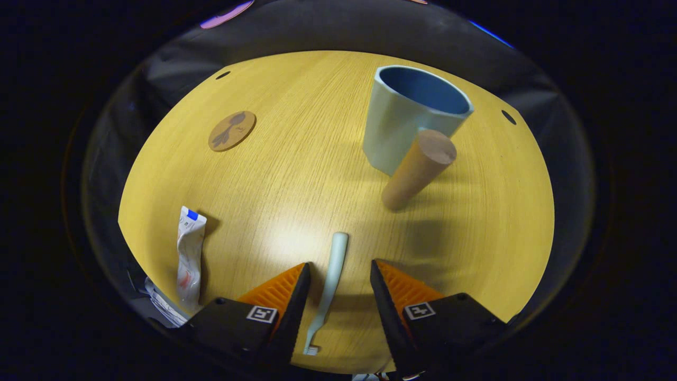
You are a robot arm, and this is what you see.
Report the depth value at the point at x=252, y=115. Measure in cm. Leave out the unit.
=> 19.6
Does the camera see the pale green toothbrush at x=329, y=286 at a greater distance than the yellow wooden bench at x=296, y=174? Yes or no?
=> no
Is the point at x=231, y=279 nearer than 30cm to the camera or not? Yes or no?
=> yes
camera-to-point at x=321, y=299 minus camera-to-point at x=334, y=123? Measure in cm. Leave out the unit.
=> -6.7
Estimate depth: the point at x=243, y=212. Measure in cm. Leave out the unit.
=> 15.3
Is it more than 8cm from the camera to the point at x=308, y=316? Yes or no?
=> yes
